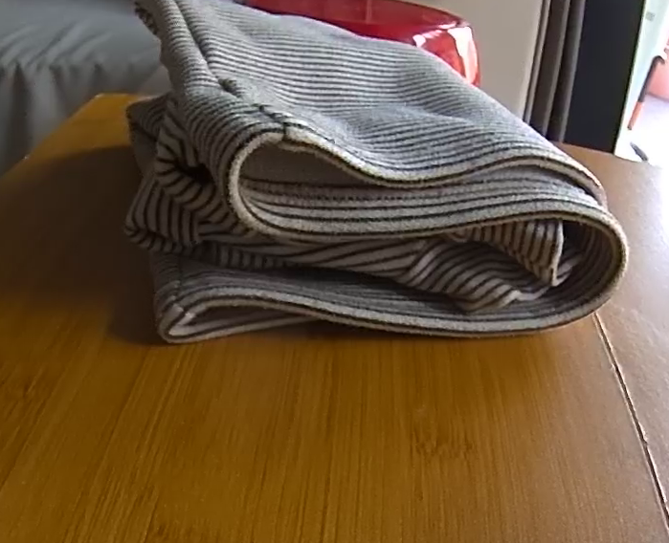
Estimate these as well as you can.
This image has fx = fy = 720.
For this image, is the camera closer to the spot at 337,516 or not, when compared with the spot at 403,265? True or false?
true
Which of the spot at 141,358 and the spot at 117,496 is the camera farther from?
the spot at 141,358
Using depth, how far is the spot at 141,358 from the spot at 333,155, in mm?
85 millimeters
Give me the range from the camera to the spot at 288,137. Report lengths in mm.
191 millimeters
Quick one: depth of the spot at 333,155, in mm?
197 millimeters
From the camera, how far is the spot at 459,472, in mm?
187 millimeters
Determine the distance from the spot at 337,516 to the spot at 403,265. Report lengths in mm.
95 millimeters
